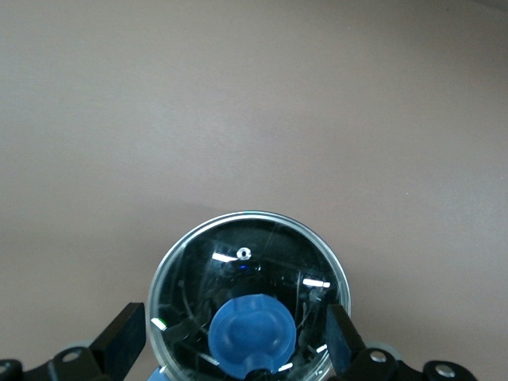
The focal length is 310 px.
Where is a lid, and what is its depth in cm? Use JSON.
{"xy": [251, 311], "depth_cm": 21.6}
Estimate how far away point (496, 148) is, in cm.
36.5
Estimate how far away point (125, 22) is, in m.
0.339
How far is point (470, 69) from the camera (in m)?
0.362
